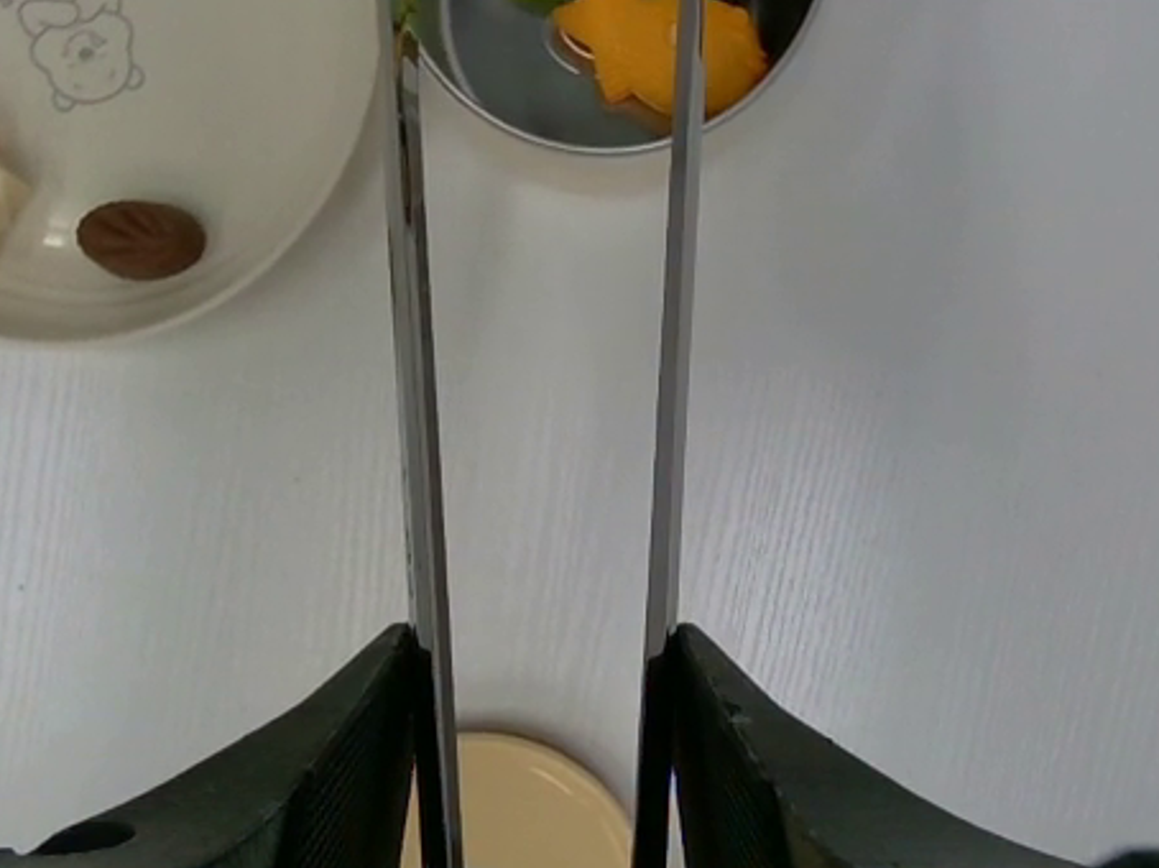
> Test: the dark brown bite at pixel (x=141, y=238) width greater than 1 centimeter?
yes
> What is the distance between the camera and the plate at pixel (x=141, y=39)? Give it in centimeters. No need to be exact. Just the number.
31
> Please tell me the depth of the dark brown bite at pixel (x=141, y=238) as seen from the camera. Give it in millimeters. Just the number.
300
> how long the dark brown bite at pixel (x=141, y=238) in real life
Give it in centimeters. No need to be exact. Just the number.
4
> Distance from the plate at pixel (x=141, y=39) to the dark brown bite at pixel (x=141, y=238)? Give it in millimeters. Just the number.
65
